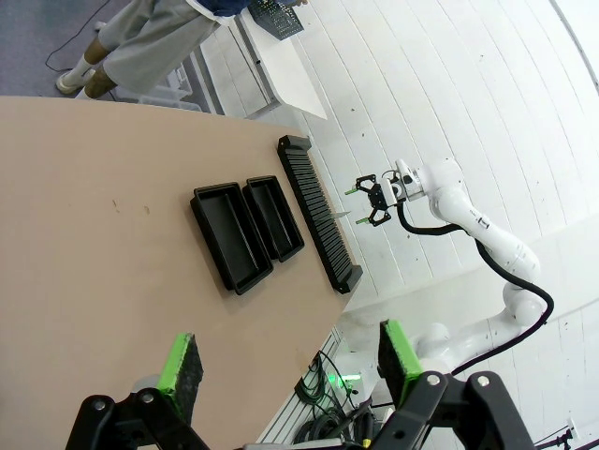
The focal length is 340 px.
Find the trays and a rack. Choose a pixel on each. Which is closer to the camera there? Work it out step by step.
Trays: pixel (229, 239), depth ≈ 61.8 cm
Rack: pixel (317, 213), depth ≈ 99.1 cm
Comparison: 61.8 < 99.1
Answer: trays
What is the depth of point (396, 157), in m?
2.037
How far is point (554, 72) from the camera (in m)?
1.506
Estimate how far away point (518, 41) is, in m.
1.560
